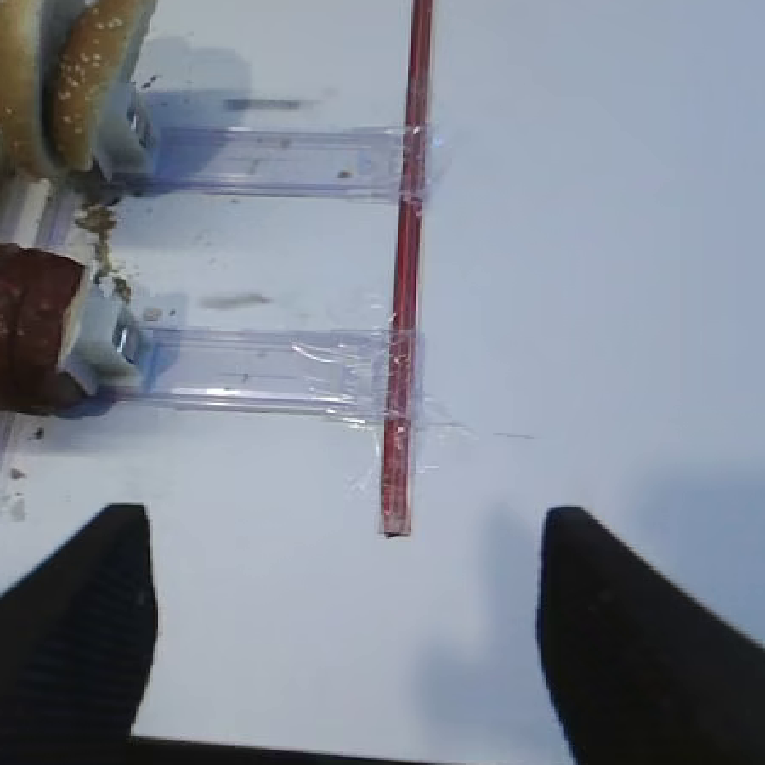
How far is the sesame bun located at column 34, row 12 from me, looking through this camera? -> 31.0 cm
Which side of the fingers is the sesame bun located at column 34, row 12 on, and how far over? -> 11.4 cm left
